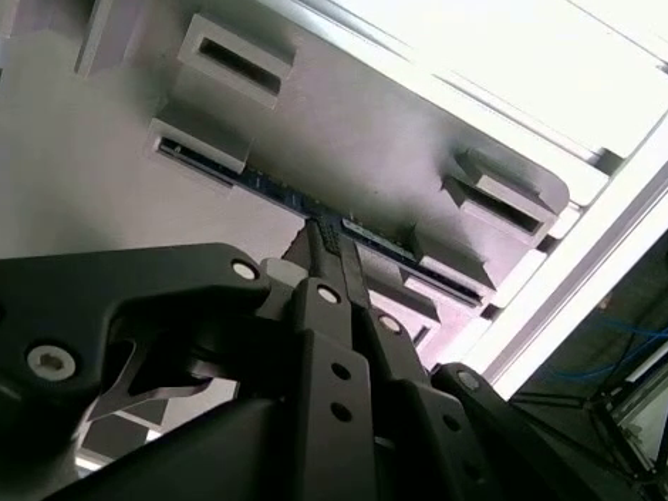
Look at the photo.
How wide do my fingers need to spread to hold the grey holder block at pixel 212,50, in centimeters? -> 1.5 centimeters.
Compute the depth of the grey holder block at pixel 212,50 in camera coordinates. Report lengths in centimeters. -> 18.3 centimeters.
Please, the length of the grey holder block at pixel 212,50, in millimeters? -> 36 millimeters.
